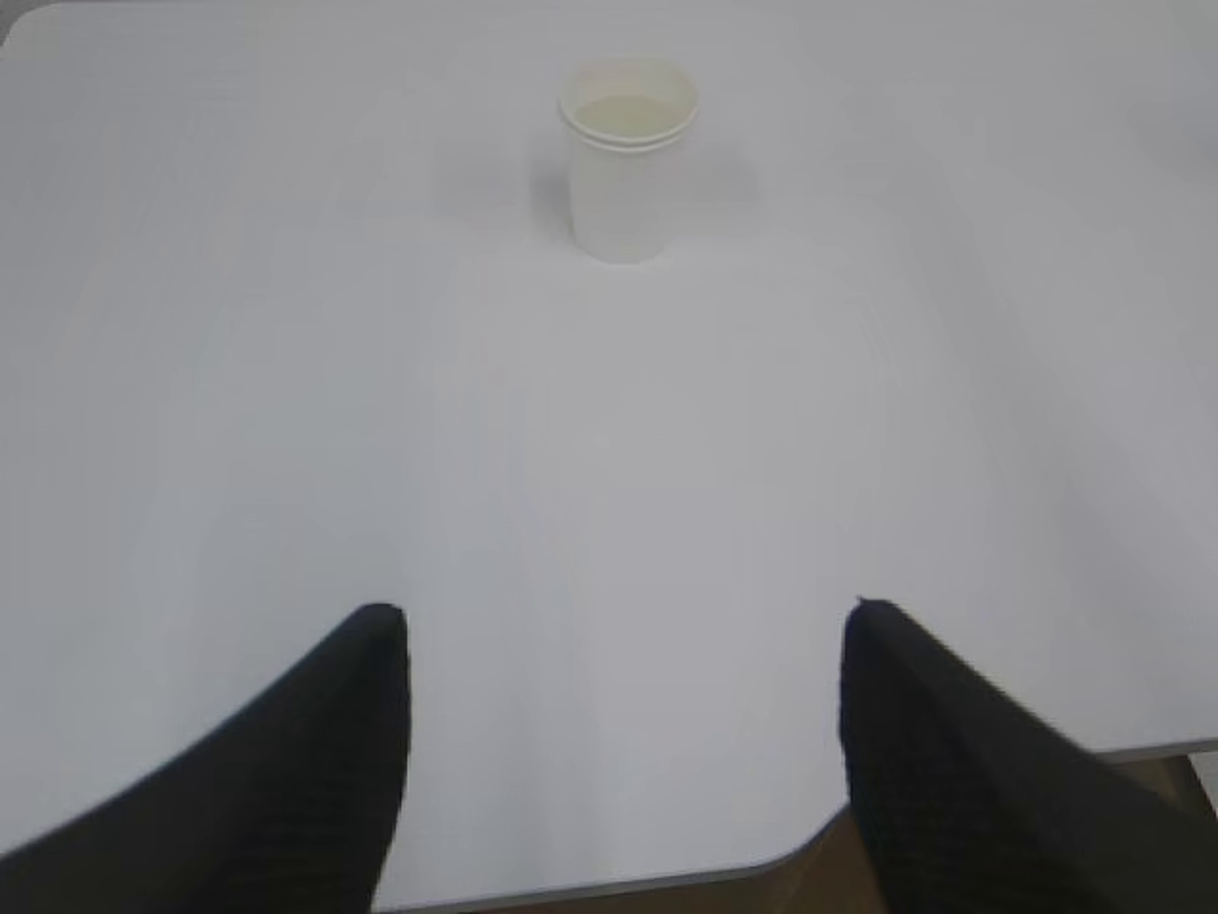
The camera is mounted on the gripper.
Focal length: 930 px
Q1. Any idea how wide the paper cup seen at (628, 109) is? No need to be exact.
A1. That'd be about 5 cm.

